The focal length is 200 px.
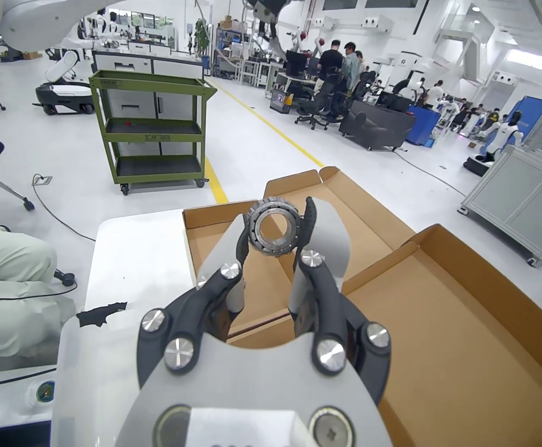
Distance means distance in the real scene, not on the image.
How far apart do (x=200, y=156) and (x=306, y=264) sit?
1775 mm

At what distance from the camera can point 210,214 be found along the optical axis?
539 mm

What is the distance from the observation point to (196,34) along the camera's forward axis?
449.8 cm

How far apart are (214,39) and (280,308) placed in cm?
617.4

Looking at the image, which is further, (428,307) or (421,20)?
(421,20)

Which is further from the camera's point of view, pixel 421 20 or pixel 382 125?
pixel 421 20

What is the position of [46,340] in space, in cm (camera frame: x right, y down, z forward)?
(-64.7, 37.4, 54.4)

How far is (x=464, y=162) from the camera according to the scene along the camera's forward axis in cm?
356.5

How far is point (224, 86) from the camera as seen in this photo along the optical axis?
15.115 feet

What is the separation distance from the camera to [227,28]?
180.15 inches

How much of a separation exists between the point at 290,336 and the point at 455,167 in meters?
4.728

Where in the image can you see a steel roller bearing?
(272, 232)

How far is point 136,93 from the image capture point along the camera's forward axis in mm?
1329

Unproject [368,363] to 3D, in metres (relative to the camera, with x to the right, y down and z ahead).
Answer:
(0.033, 0.047, 0.061)

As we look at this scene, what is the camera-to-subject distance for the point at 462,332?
0.270m

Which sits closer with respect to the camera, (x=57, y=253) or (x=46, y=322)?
(x=46, y=322)

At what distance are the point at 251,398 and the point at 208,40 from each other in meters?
6.244

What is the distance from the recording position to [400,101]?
281.2cm
